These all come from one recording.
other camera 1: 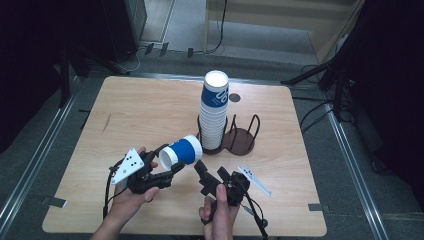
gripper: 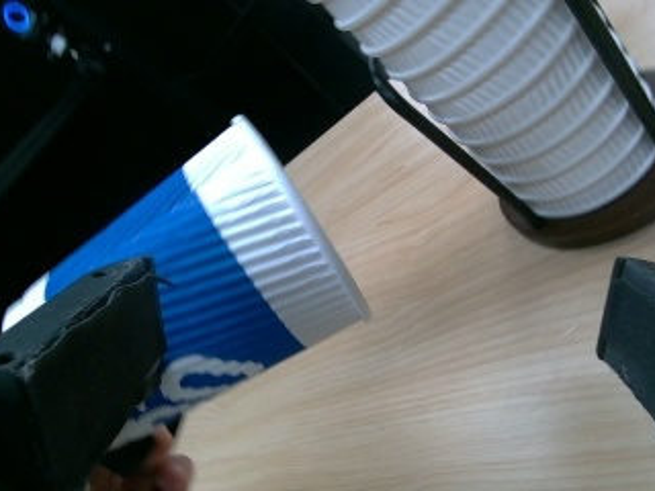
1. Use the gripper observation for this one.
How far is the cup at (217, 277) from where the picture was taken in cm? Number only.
11.6
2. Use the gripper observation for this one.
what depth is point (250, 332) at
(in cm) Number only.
12.2
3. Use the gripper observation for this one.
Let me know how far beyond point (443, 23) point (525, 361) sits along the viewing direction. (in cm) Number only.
5.3
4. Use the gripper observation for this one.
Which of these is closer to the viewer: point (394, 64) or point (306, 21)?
point (394, 64)
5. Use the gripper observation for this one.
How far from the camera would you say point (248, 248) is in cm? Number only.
11.5
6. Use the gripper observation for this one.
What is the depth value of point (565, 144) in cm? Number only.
18.7
